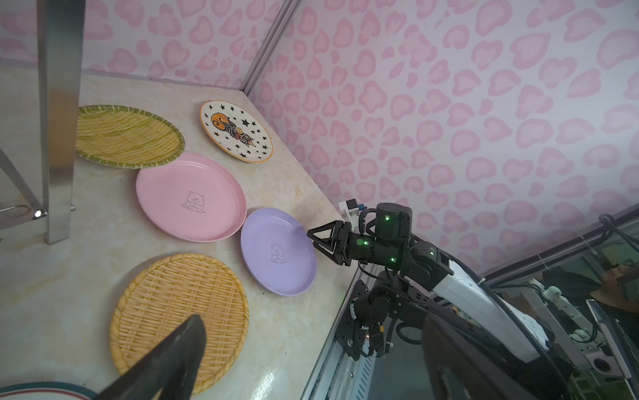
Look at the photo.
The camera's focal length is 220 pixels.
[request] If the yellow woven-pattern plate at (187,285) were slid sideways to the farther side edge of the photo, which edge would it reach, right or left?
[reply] Right
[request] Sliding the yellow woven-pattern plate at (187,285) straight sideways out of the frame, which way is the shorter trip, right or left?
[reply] Left
